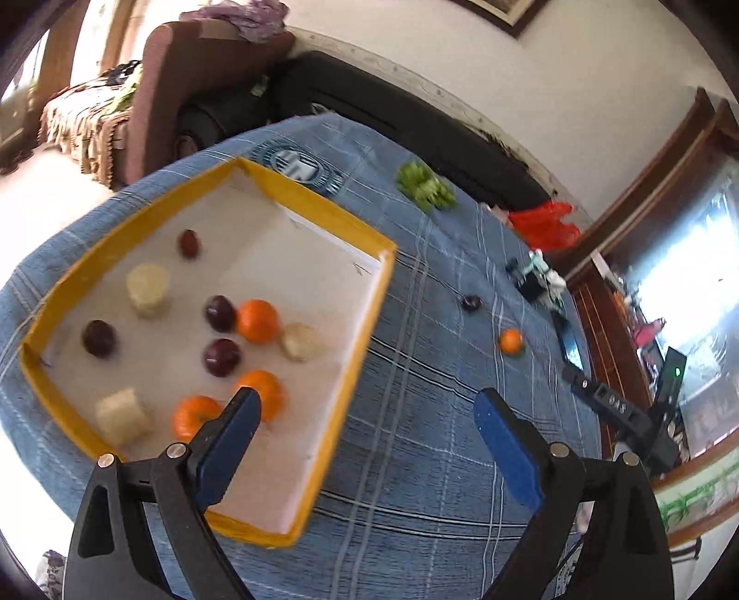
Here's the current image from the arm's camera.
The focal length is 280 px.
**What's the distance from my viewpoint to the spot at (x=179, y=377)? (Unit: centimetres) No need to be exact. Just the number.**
17

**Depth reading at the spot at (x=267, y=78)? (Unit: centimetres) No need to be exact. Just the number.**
110

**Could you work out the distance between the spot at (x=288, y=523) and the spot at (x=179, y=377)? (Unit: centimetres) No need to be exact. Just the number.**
13

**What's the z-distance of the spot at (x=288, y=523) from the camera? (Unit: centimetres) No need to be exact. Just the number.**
15

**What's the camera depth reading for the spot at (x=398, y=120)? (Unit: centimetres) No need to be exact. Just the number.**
126

